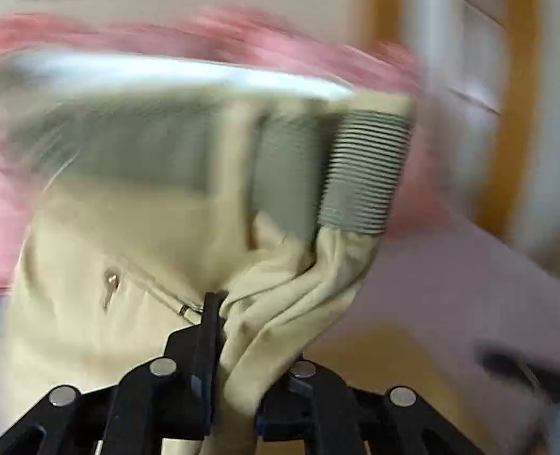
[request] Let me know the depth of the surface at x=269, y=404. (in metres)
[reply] Its depth is about 0.072 metres.
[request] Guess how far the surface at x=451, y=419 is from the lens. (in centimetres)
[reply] Approximately 23.7 centimetres.
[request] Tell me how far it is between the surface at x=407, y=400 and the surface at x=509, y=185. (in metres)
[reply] About 1.845 metres, straight-line.
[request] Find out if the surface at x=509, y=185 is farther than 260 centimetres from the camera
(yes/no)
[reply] no
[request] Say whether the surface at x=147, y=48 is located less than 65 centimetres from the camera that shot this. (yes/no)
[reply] yes
